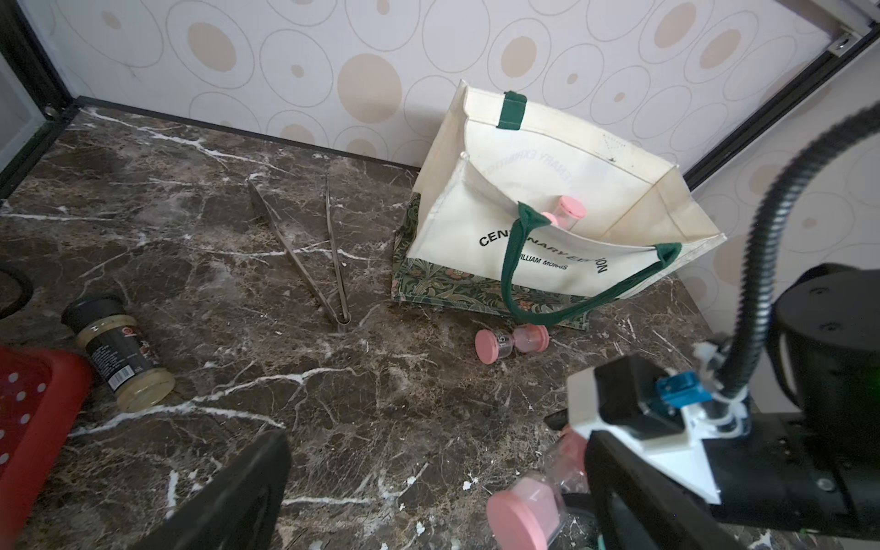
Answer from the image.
[INFO] claw tip to the canvas bag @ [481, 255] distance: 29.2 centimeters
